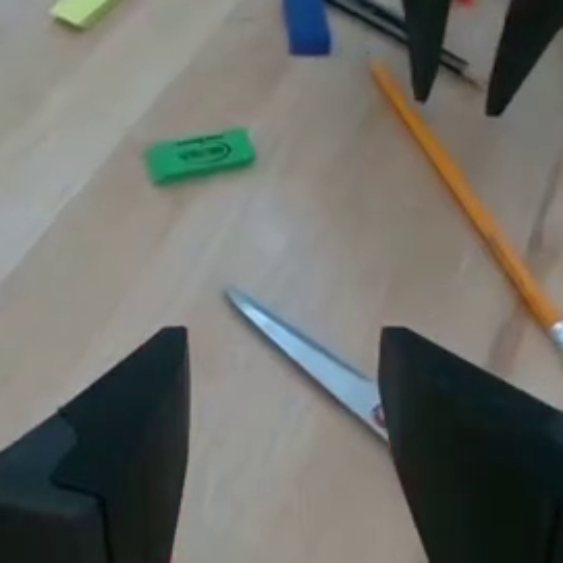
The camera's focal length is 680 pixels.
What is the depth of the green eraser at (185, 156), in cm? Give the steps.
Actual span: about 4.8 cm
Endpoints: (149, 165), (250, 143)
Span in pixels = sqrt((250 - 149)^2 + (165 - 143)^2) = 103 px
Depth = focal length * actual span / span in pixels = 680 * 4.8 / 103 = 31.7 cm
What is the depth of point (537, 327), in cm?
27.5
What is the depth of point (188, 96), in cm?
33.8
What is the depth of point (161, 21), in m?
0.368
